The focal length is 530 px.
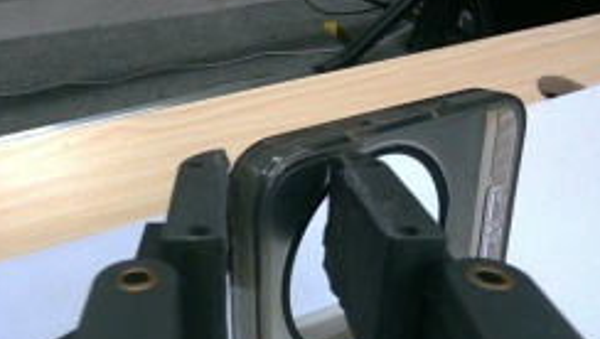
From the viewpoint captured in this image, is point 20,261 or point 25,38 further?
point 25,38

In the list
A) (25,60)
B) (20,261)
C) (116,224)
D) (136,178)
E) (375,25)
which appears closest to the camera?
(20,261)

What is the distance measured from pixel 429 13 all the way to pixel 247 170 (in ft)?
4.904

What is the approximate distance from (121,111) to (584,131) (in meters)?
1.070

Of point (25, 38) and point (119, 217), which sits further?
point (25, 38)

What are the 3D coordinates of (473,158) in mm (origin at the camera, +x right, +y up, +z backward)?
(39, 3, -126)

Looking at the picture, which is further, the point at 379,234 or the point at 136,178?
the point at 136,178

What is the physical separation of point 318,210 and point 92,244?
19.3cm

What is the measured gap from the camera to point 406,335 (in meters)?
0.081

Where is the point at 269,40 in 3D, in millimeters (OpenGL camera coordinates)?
(-93, 379, -1556)

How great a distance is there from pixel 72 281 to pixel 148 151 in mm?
112

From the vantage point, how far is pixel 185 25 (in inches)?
60.35

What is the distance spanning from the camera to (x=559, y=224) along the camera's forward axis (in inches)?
12.92

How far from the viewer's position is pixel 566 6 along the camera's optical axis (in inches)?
49.42

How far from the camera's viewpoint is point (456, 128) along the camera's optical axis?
118 mm

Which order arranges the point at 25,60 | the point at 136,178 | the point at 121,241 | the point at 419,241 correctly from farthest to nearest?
the point at 25,60 > the point at 136,178 > the point at 121,241 > the point at 419,241

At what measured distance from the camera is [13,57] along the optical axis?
1.303 metres

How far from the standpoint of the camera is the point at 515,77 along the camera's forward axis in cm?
46.0

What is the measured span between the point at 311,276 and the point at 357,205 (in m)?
0.022

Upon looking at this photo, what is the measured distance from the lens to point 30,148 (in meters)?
0.310

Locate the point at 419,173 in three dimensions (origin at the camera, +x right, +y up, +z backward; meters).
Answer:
(0.025, -0.001, -0.116)

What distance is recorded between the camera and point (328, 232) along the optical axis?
0.323 ft

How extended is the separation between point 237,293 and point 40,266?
7.15 inches
